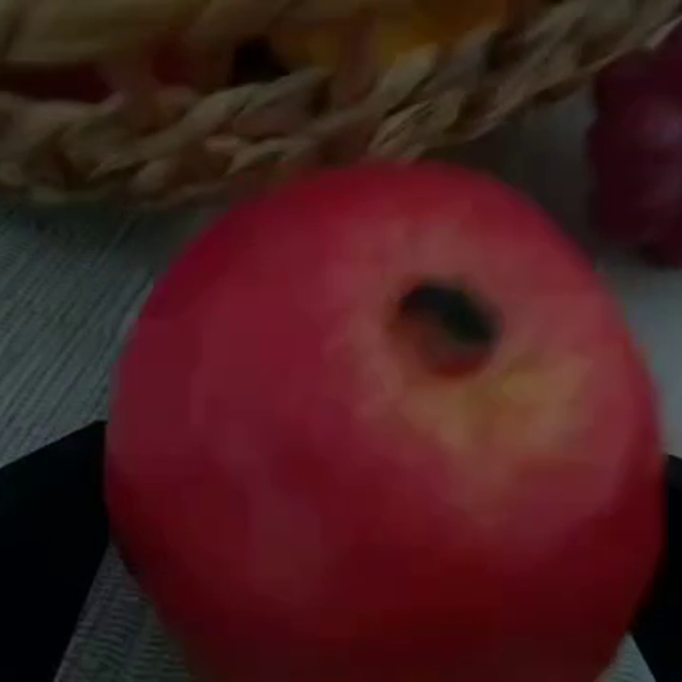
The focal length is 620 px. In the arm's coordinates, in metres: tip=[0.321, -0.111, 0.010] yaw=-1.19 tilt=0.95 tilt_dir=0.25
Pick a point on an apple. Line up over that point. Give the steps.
Apple: at (385, 427)
Where the gripper would land: (351, 454)
Error right in the image ≈ -0.009 m (measured in the arm's xy plane; from this camera angle, the point appears right of the landing spot)
Error up in the image ≈ -0.017 m (measured in the arm's xy plane; from this camera angle, the point appears above the landing spot)
Image right, in the arm's axes = (cos(yaw), sin(yaw)) = (cos(-1.19), sin(-1.19)) = (0.372, -0.928)
Image up, in the arm's axes = (-sin(yaw), cos(yaw)) = (0.928, 0.372)
Move = error right * image right + error up * image up = -0.009 * (0.372, -0.928) + (-0.017) * (0.928, 0.372) = (-0.019, 0.002) m
New position = tip + move = (0.321, -0.111) + (-0.019, 0.002) = (0.302, -0.109) m
Length of the move = sqrt((-0.019)^2 + 0.002^2) = 0.019 m
Lined up before the move (within 0.02 m)? 0.019 < 0.02, so yes
